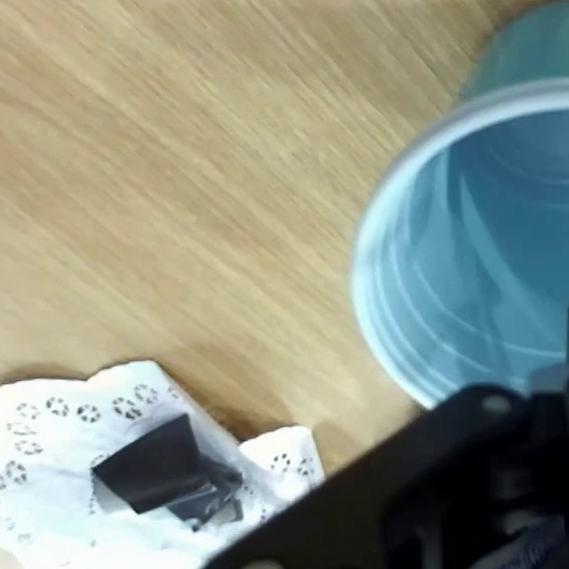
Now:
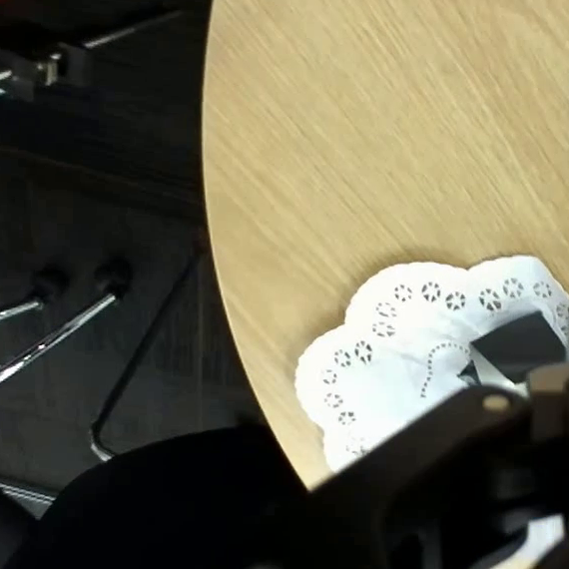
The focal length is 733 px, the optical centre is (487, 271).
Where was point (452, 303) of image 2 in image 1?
[87, 416]
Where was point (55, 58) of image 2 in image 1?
out of view
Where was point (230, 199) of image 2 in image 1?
out of view
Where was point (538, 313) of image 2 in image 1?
[184, 417]
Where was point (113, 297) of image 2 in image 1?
out of view
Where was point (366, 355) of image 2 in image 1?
[20, 476]
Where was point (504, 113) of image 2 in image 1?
[43, 214]
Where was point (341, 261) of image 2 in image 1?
out of view
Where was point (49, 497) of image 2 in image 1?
out of view
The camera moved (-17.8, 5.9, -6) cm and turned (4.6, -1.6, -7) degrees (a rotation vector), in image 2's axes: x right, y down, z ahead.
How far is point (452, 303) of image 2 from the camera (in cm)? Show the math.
In image 1: (87, 416)
Lens distortion: small
Corrected for the turn = (87, 416) rotated by (-4.6, 1.6, 7) degrees = (89, 426)
Shift in x = 89 - 452 = -363 px
Pixels from centre = 89 - 487 = -398 px
Depth = (focal length * move right - pixels from centre * move ahead) / shift = (733 * (-17.8) - (-398) * (-6)) / (-363) = (-13047.4 - 2388) / (-363) = -15435.4 / (-363) = 42.5 cm
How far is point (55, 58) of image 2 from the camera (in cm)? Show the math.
In image 1: out of view, so can't triangulate
Estimated depth: about 38.2 cm
